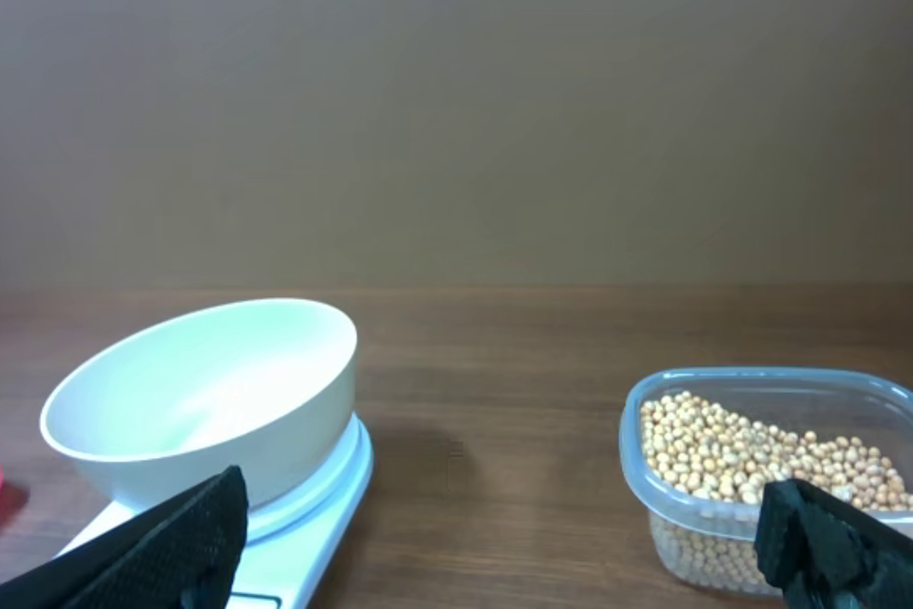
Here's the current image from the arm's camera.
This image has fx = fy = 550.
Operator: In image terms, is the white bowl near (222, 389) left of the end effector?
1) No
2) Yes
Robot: 2
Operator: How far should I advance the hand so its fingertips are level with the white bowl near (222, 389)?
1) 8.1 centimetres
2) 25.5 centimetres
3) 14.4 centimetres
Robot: 2
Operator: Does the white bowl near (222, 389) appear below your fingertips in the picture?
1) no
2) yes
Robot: 1
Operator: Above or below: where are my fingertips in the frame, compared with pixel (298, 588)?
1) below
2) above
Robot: 2
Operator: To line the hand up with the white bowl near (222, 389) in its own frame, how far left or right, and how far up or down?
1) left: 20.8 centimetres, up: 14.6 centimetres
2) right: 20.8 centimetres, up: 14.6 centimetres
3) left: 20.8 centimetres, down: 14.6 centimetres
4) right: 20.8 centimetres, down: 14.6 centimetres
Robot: 3
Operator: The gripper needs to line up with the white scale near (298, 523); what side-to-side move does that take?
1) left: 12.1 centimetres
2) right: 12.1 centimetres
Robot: 1
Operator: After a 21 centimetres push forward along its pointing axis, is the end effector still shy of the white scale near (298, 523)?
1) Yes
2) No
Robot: 2
